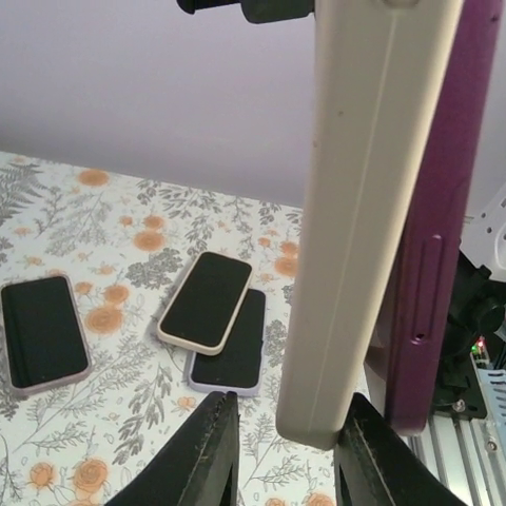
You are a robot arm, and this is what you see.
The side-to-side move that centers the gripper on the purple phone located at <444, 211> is 20 millimetres right.
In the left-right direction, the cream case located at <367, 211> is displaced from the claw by 9 millimetres right.
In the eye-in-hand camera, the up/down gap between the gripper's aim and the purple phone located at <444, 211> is 51 millimetres up.
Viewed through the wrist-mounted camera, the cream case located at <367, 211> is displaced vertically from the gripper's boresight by 53 millimetres up.
